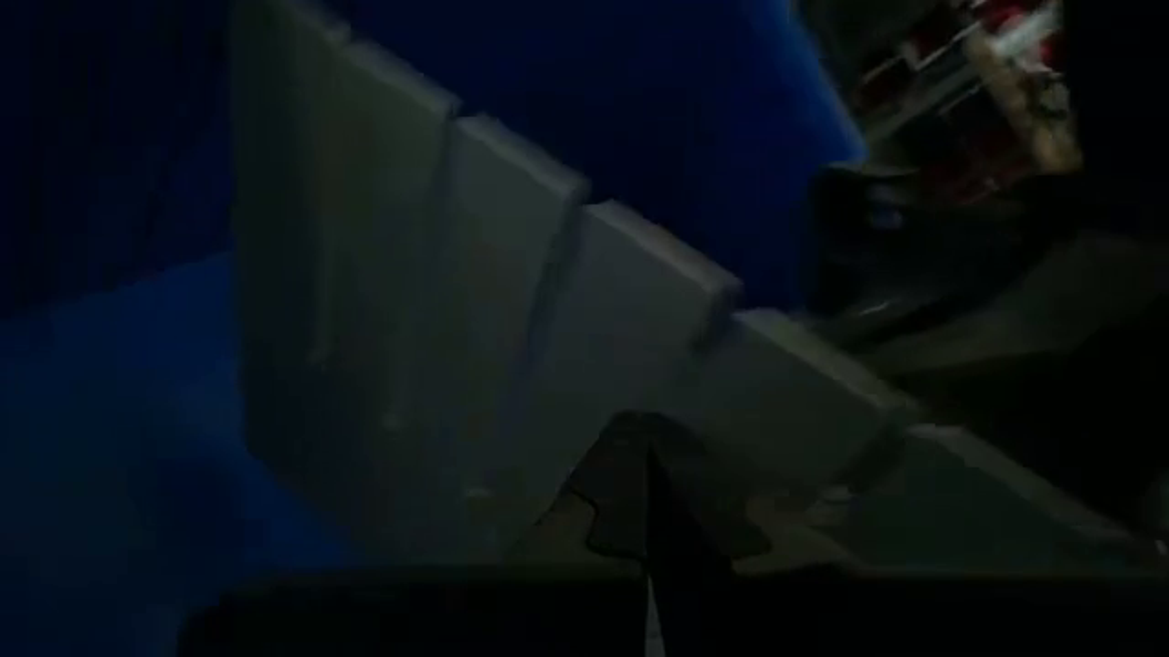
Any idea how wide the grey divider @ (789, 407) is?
3.2cm.
